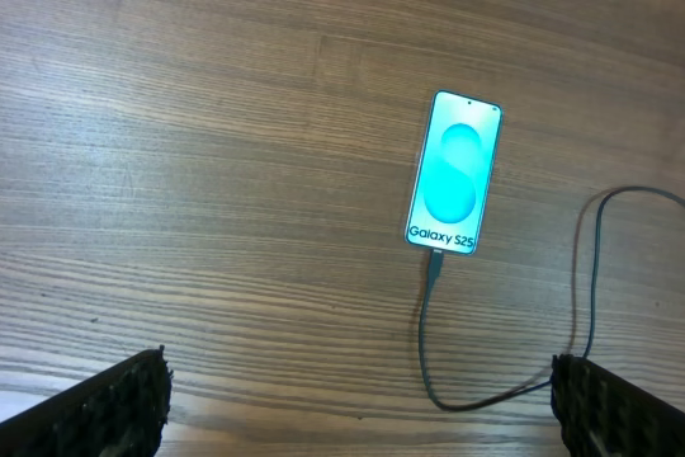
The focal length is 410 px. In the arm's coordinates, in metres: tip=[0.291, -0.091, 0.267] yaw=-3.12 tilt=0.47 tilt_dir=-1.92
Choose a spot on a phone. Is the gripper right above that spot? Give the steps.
Phone: at (448, 202)
Spot straight below the gripper: (310, 260)
Error right in the picture ≈ 0.128 m
Error up in the picture ≈ 0.054 m
Picture right, in the arm's axes = (cos(yaw), sin(yaw)) = (cos(-3.12), sin(-3.12)) = (-1.000, -0.022)
Picture up, in the arm's axes = (-sin(yaw), cos(yaw)) = (0.022, -1.000)
Move = error right * picture right + error up * picture up = 0.128 * (-1.000, -0.022) + 0.054 * (0.022, -1.000) = (-0.127, -0.057) m
Target = tip + move = (0.291, -0.091) + (-0.127, -0.057) = (0.164, -0.148) m
Length of the move = sqrt((-0.127)^2 + (-0.057)^2) = 0.139 m
Lined up (within 0.02 m)? 0.139 >= 0.02, so no
